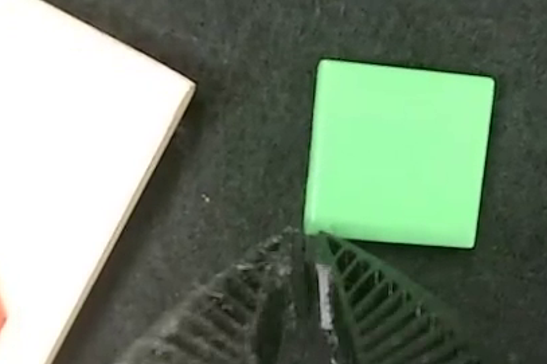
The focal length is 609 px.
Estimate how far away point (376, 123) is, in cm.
12.4
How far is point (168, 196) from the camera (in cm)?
13.0
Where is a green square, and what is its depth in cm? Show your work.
Pixel: (398, 154)
Edge pixels: (310, 146), (486, 163)
Size in pixels = sqrt((486 - 310)^2 + (163 - 146)^2) = 177 px
Real size: about 3.7 cm
Depth = focal length * real size / size in pixels = 609 * 3.7 / 177 = 12.7 cm
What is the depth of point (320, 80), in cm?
12.3
